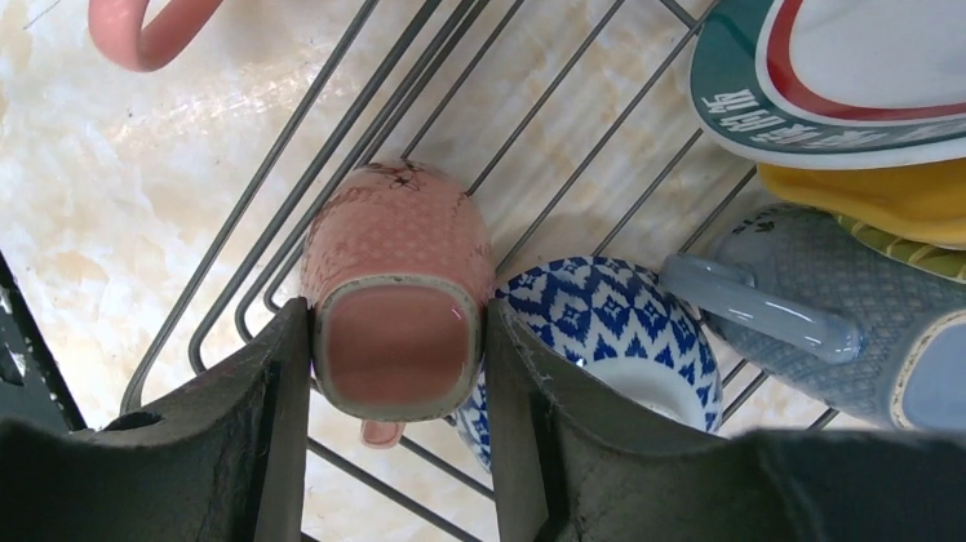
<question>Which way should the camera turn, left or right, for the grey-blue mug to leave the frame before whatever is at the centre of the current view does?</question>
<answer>left</answer>
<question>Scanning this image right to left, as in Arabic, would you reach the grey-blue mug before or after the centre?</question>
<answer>before</answer>
